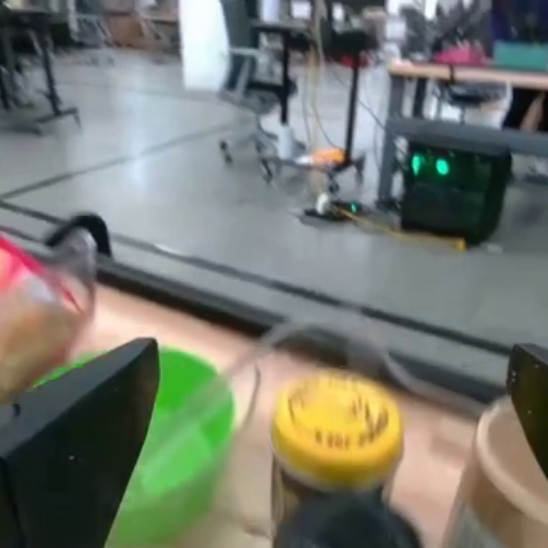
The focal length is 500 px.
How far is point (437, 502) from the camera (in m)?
0.282
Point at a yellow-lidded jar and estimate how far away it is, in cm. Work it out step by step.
Position in the image: (337, 430)
Opposite edges: (273, 447), (401, 447)
Apparent size = 401 - 273 = 128 px
True size ≈ 4.5 cm
Distance = focal length * true size / apparent size = 500 * 4.5 / 128 = 17.6 cm
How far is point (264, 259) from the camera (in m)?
2.507
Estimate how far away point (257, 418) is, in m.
0.334
